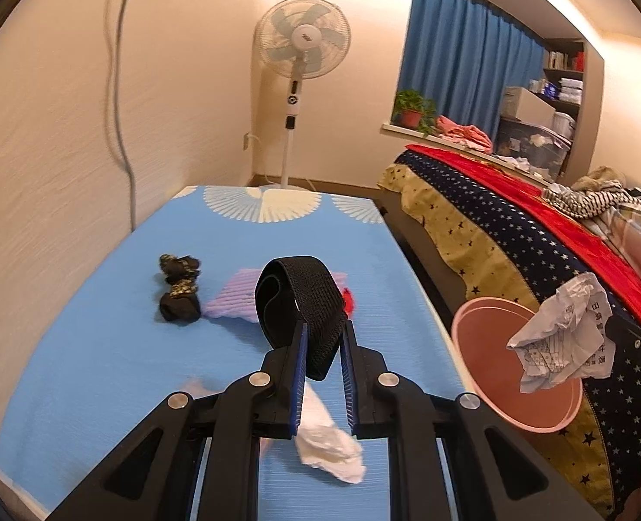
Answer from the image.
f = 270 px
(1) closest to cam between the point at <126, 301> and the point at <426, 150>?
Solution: The point at <126, 301>.
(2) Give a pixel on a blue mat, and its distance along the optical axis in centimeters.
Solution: <108, 361>, 18.6 cm
